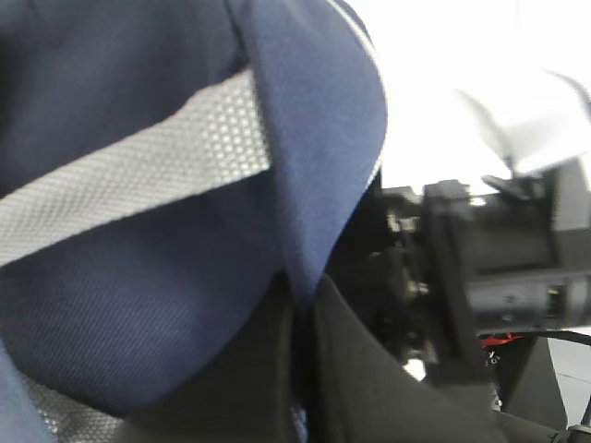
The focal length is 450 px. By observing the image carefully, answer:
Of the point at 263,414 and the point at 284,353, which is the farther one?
the point at 284,353

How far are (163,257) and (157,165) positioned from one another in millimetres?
38

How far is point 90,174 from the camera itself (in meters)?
0.106

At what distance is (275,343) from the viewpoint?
82 millimetres

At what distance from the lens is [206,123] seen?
103 mm

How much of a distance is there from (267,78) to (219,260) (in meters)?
0.060

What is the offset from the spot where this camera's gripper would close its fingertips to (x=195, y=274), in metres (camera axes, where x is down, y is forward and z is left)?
(-0.011, 0.015, 0.032)

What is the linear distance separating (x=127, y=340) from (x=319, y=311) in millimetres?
61

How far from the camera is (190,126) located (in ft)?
0.338

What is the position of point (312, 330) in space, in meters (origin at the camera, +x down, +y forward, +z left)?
(0.026, 0.094, -0.004)

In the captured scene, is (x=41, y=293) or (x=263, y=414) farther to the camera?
(x=41, y=293)

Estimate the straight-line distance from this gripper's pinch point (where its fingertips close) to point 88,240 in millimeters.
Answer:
64

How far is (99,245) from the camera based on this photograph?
0.128m

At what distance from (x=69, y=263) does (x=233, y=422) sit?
3.46 inches

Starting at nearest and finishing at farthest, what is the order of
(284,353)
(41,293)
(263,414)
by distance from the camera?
(263,414) → (284,353) → (41,293)

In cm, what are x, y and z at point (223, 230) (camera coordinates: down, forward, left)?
(0.7, 13.7, 2.2)

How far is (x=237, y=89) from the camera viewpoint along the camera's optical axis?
0.334ft

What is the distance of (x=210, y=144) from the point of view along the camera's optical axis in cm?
10.4

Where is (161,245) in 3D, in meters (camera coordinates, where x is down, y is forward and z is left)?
(0.012, 0.134, 0.039)

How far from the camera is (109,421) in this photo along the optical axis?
0.132m

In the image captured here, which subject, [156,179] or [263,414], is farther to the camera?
[156,179]

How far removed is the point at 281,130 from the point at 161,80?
4.9cm

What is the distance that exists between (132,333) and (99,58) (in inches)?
3.19

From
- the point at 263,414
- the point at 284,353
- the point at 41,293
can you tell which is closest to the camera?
the point at 263,414

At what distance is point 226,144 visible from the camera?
104mm
